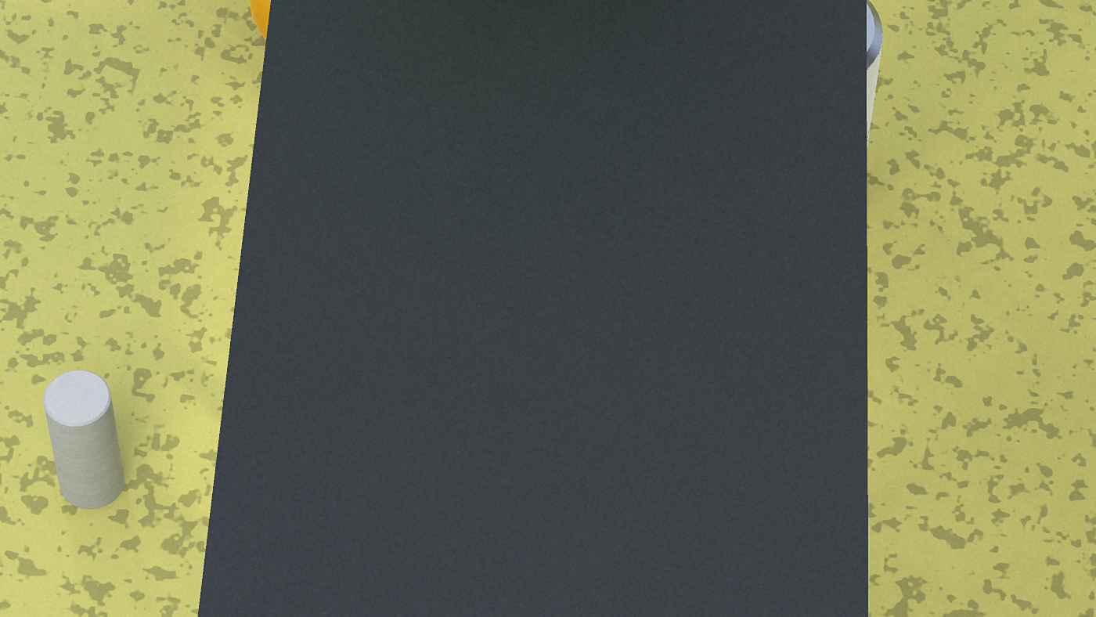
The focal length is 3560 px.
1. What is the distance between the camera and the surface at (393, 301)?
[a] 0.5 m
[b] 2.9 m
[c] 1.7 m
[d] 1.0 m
[d]
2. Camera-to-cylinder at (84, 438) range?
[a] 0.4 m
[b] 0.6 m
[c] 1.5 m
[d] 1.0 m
[c]
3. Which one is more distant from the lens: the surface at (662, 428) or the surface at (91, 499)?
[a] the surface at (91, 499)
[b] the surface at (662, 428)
[a]
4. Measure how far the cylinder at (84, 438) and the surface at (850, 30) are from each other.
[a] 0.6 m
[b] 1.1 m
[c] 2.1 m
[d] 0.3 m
[a]
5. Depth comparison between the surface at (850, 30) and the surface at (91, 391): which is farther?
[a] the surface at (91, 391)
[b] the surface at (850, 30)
[a]
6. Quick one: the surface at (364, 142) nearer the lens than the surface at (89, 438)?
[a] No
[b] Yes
[b]
